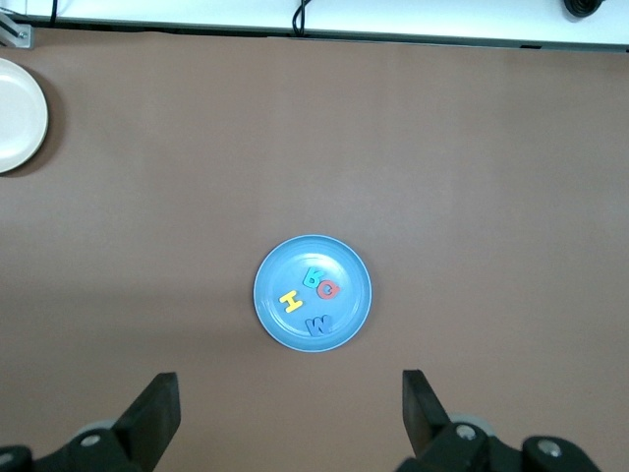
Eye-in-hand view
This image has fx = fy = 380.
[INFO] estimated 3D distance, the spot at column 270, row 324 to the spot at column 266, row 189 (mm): 232
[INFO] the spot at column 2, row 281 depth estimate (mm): 650
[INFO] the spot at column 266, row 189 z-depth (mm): 660
